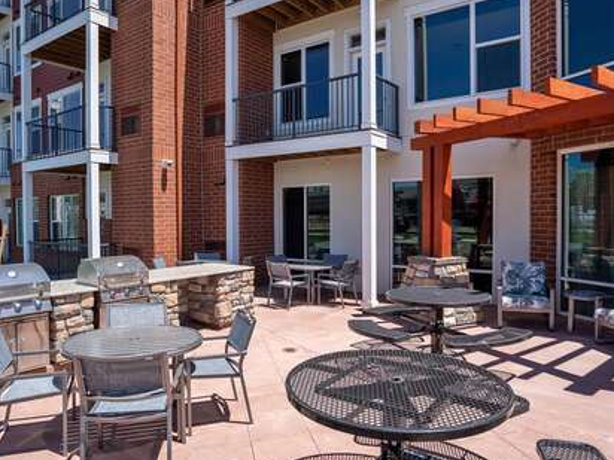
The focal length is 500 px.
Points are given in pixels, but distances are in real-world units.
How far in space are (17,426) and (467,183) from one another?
779 centimetres

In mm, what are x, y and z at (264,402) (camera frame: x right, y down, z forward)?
(-382, 1557, 4417)

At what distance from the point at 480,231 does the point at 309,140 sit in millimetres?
3575

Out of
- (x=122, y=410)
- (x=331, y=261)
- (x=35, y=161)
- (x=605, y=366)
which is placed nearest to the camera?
(x=122, y=410)

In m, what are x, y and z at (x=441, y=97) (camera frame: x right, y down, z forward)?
(2.56, -2.51, 9.50)

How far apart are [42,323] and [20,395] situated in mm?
1651

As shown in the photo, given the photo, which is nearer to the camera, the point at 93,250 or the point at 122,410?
the point at 122,410

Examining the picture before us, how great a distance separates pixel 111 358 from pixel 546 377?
4.25 meters

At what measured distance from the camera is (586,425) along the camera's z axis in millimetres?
3899

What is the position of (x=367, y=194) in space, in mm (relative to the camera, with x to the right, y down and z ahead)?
(1051, -618, 8663)

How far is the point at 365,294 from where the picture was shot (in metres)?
8.73

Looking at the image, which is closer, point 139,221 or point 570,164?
point 570,164

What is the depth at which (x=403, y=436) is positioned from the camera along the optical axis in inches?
82.7

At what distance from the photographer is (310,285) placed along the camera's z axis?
30.0 ft

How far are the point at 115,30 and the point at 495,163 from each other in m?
8.73

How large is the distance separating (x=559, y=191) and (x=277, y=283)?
4896 millimetres

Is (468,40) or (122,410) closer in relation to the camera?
(122,410)

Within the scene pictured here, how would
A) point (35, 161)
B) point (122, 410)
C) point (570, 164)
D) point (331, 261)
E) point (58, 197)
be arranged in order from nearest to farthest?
1. point (122, 410)
2. point (570, 164)
3. point (331, 261)
4. point (35, 161)
5. point (58, 197)

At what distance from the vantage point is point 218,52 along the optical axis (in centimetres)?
1144

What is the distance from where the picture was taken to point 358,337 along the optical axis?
6.72 metres

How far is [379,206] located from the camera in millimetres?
10099

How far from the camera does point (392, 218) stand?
9999 millimetres

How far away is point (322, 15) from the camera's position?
424 inches
